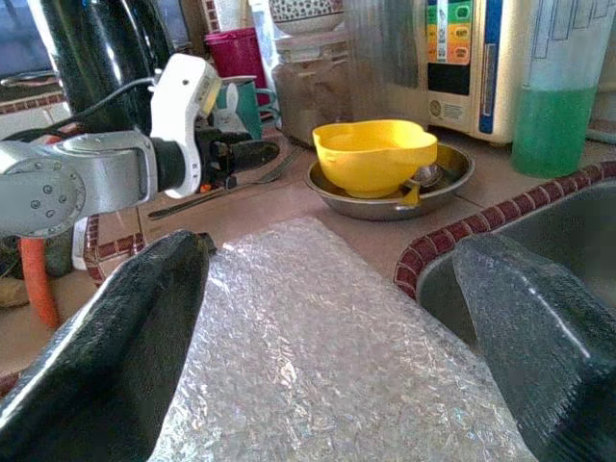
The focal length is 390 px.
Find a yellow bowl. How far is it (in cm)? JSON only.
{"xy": [367, 158], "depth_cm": 35.2}
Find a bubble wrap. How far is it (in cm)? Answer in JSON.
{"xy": [315, 363], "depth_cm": 20.4}
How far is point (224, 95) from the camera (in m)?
0.541
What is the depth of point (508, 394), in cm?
7.7
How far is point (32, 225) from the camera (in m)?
0.257
